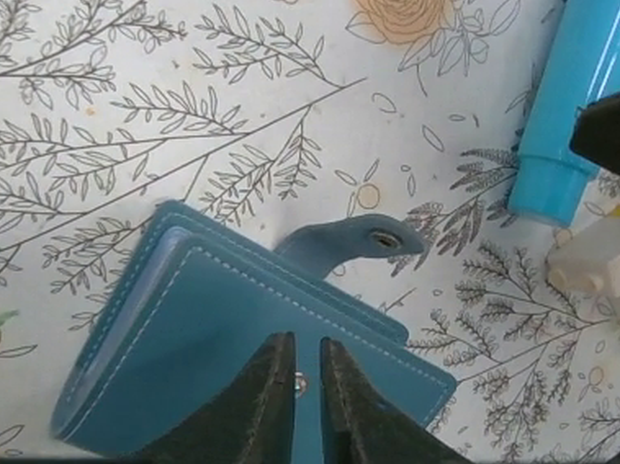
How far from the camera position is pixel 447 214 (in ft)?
0.815

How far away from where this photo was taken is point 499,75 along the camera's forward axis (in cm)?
25.4

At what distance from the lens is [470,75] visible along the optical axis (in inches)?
9.78

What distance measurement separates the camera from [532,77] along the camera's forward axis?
26.1 cm

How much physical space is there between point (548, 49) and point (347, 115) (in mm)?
98

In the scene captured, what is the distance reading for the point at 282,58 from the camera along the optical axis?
0.705ft

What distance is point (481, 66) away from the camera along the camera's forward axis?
0.250 metres

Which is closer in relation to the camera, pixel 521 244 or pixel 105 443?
pixel 105 443

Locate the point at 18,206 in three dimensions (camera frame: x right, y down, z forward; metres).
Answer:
(-0.083, -0.007, 0.183)

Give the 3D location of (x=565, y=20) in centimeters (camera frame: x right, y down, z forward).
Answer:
(9.9, -8.2, 25.1)

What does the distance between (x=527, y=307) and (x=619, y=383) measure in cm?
7.3

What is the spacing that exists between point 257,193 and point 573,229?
0.479 feet

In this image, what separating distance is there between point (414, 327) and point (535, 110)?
0.314 feet

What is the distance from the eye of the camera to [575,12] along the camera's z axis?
24.7cm

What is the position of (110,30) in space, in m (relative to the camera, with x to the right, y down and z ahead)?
(-0.059, -0.059, 0.191)

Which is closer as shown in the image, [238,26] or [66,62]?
[66,62]

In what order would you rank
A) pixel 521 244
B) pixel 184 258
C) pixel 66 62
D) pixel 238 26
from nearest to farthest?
pixel 184 258
pixel 66 62
pixel 238 26
pixel 521 244

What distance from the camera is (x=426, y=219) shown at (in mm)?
244

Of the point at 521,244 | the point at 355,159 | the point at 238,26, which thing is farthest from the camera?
the point at 521,244

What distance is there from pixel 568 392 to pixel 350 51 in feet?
0.590

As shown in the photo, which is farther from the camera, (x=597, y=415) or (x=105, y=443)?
(x=597, y=415)

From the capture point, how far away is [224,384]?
0.584 feet

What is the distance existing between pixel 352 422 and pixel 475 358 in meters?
0.181
